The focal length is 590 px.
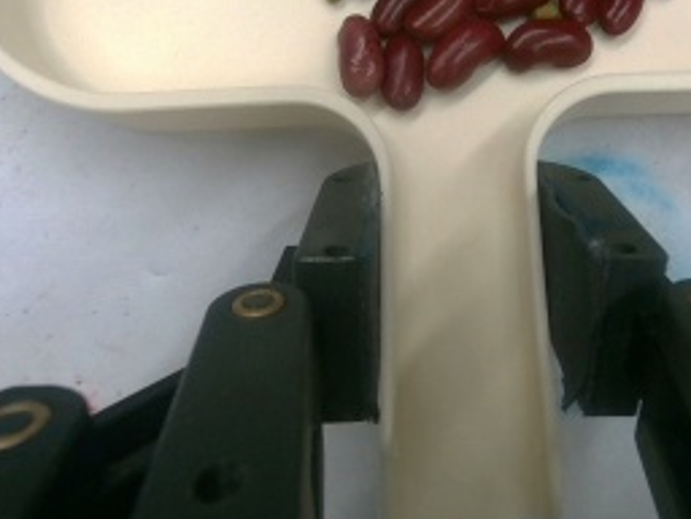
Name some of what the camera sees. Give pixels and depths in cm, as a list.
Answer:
- red beans (489,14): 10.2 cm

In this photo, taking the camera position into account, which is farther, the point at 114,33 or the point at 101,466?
the point at 114,33

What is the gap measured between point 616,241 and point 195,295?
0.262 feet

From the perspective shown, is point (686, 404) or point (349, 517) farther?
point (349, 517)

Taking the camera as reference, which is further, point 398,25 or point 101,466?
point 398,25

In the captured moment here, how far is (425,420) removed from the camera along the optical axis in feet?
0.327

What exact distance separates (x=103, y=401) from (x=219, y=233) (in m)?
0.038

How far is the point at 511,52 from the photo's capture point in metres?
0.101

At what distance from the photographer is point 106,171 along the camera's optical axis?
12.4cm

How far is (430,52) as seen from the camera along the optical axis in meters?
0.105

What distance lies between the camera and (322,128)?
0.357 ft

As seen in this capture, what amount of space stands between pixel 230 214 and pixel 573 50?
0.071m

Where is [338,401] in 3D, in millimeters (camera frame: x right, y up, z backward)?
(-1, -17, -70)

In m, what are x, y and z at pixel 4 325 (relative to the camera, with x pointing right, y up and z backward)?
(-0.065, -0.013, -0.123)

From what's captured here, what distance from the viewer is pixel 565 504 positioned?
0.098 m

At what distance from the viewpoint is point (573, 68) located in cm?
10.2

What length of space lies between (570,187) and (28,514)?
0.238ft

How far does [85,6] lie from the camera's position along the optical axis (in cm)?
11.6
